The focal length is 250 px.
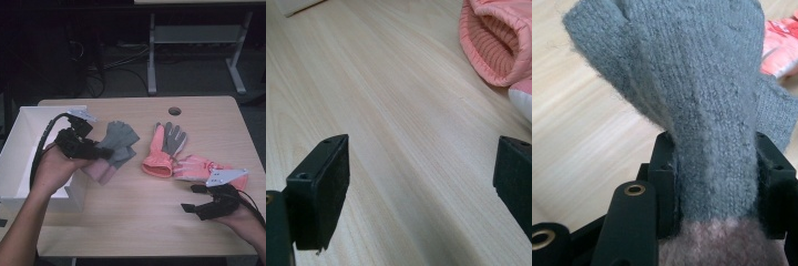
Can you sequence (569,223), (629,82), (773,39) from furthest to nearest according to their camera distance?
(773,39) > (569,223) > (629,82)

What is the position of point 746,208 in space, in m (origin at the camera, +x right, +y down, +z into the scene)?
(0.026, 0.024, 0.077)

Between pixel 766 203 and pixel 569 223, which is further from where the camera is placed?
pixel 569 223

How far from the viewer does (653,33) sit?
89 millimetres

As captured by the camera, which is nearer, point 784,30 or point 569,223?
point 569,223

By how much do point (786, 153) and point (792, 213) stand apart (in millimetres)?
269

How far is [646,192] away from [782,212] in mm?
43

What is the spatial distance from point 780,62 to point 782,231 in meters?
0.28

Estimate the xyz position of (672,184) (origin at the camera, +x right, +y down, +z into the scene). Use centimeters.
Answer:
(0.2, 1.6, 7.9)

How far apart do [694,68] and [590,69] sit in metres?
0.27

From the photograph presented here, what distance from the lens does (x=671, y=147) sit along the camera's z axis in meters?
0.09

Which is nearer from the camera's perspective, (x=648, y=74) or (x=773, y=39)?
(x=648, y=74)

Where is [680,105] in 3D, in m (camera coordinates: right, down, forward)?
(0.005, -0.009, 0.085)

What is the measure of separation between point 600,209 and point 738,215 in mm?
215

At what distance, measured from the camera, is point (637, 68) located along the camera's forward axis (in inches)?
3.69

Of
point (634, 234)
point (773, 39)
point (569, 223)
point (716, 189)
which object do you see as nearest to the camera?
point (634, 234)

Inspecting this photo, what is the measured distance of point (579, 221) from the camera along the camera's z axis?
0.26 metres

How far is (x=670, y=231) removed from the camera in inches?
3.20

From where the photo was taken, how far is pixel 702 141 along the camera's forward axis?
0.267ft

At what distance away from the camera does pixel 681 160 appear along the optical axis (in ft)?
0.28

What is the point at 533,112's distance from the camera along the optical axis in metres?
0.30

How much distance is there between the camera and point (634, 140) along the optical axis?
29.8 centimetres
